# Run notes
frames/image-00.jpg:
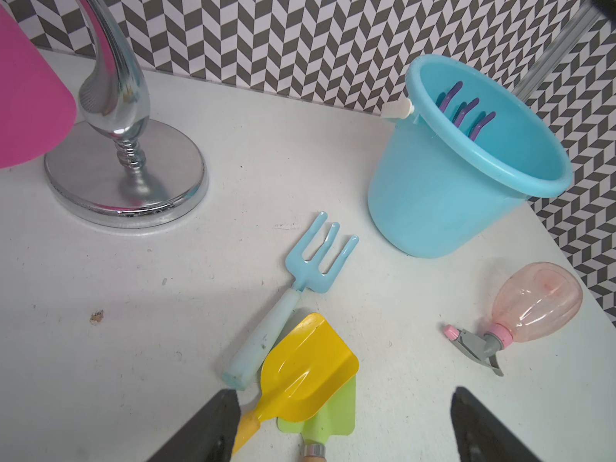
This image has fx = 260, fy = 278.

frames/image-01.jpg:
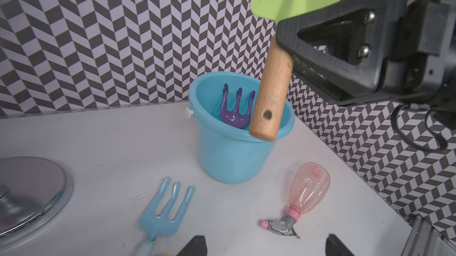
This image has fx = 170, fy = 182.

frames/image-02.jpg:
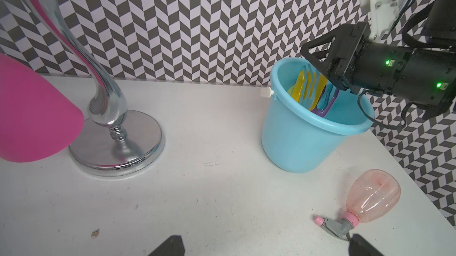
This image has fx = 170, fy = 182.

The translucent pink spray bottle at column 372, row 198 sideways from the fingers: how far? 25.5 centimeters to the right.
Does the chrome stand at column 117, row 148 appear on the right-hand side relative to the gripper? No.
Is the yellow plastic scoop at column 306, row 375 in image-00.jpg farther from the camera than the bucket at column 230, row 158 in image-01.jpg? No.
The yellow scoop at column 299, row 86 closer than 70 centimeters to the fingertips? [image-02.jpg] Yes.
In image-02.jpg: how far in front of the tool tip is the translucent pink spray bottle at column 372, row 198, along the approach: Roughly 21.1 centimeters.
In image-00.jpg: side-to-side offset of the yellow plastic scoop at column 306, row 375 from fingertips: 2.0 centimeters to the left.
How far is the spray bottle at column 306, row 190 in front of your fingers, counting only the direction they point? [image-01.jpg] Roughly 24.5 centimeters.
